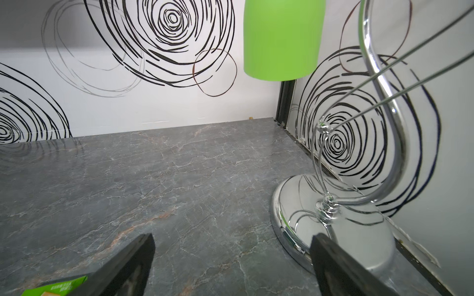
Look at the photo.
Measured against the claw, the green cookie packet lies left.
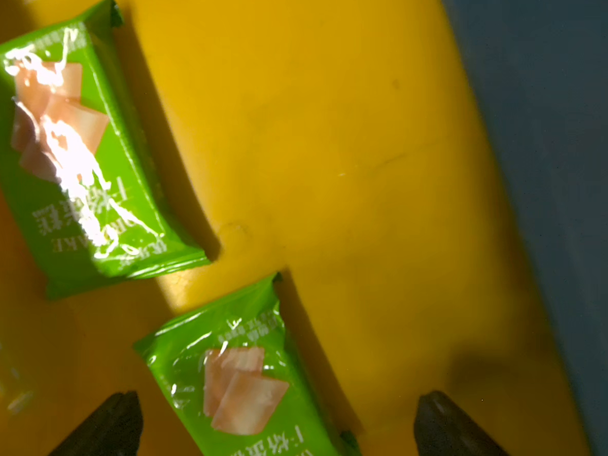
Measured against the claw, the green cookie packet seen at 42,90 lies left.
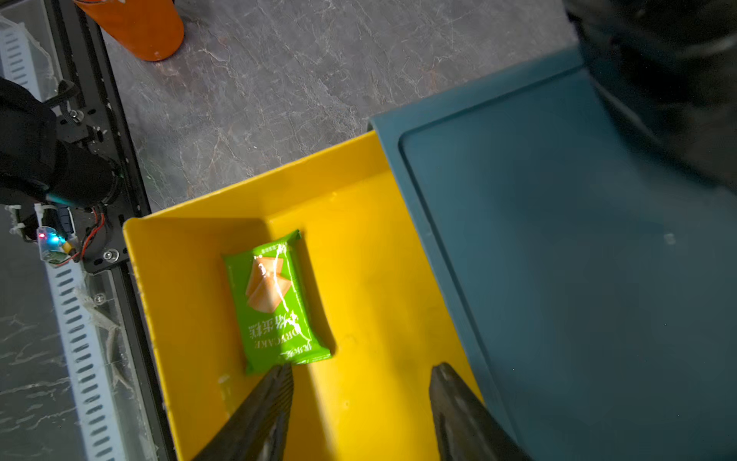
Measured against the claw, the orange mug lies left.
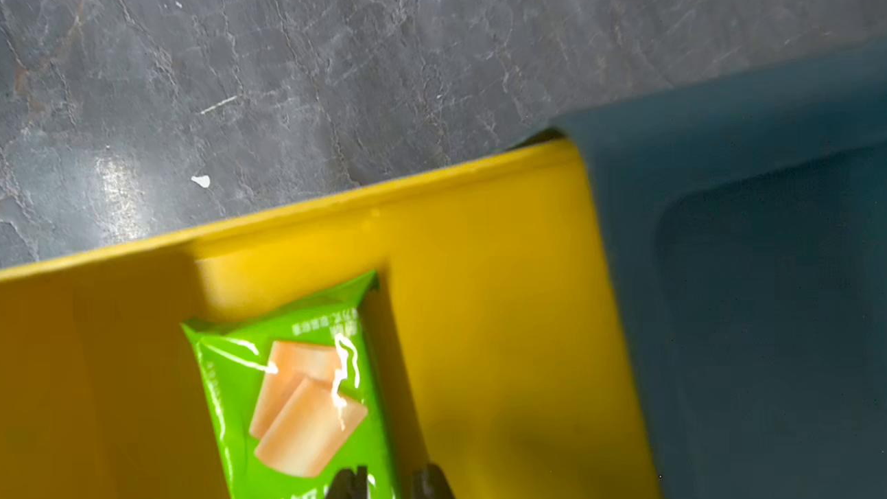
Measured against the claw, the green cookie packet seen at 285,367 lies left.
